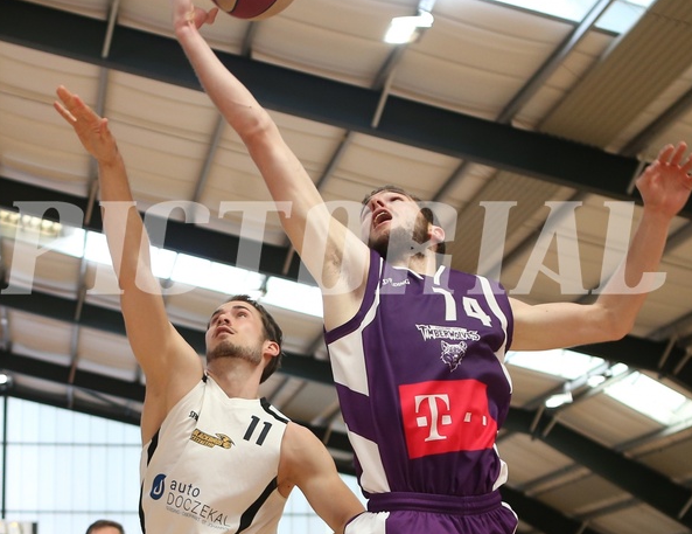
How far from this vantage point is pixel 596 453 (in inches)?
856

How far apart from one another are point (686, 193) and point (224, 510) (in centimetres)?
222

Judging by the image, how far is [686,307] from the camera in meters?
15.7

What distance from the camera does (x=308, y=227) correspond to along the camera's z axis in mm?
3230

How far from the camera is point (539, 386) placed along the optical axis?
66.8ft

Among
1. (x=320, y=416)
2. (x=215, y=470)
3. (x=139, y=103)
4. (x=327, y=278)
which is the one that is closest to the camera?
(x=327, y=278)

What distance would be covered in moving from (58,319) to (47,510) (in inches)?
305

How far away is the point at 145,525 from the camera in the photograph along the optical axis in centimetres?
434

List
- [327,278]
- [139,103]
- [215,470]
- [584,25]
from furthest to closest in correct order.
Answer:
[139,103]
[584,25]
[215,470]
[327,278]

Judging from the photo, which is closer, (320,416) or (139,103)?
(139,103)

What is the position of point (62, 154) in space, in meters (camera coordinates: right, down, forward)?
(-4.61, -1.82, 16.64)

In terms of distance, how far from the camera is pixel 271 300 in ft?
63.1

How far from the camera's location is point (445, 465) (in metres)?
2.91

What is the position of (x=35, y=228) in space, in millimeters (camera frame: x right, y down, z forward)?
(-6073, -753, 20050)

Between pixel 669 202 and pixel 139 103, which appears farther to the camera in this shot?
pixel 139 103

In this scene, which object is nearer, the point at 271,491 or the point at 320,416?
the point at 271,491

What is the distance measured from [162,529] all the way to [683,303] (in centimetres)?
1276

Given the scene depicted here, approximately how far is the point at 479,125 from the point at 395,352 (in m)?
9.59

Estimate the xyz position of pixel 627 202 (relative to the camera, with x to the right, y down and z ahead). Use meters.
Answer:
(3.44, -0.79, 12.61)

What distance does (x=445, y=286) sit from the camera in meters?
3.34

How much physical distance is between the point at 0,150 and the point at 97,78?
4.27 m

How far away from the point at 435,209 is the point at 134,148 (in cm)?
473

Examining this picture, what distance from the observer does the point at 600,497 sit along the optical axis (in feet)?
81.3
